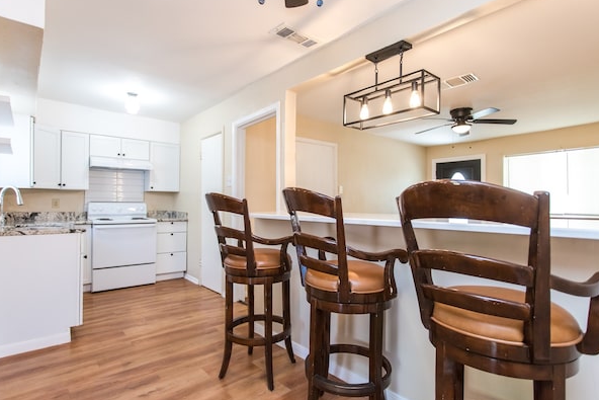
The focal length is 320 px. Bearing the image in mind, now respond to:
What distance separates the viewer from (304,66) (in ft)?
9.12

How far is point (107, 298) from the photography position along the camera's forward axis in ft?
12.3

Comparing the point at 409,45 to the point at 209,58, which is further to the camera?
the point at 209,58

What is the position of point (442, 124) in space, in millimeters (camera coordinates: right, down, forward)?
(2185, -1156, 4794)

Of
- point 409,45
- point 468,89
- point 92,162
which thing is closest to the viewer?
point 409,45

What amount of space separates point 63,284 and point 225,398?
1717 mm

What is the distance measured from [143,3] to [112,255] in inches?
122

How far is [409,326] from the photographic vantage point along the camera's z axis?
165cm

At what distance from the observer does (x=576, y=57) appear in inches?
104

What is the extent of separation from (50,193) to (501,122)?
18.9 feet

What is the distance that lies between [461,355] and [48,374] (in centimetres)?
254

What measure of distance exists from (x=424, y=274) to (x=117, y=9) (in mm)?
2536

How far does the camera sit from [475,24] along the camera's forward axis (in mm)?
2206

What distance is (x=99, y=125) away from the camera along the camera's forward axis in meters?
4.34

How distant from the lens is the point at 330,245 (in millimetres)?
1339

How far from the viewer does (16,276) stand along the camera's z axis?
2.40 m

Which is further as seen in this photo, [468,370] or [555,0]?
[555,0]

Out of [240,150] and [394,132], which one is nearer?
[240,150]

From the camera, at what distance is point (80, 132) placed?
4.19 meters

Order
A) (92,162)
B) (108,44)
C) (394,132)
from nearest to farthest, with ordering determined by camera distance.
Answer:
1. (108,44)
2. (92,162)
3. (394,132)

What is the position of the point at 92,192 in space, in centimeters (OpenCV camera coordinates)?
(-290, -10, 446)

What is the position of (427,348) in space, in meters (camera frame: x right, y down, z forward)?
(0.64, 0.74, 1.57)

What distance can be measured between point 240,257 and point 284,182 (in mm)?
1100
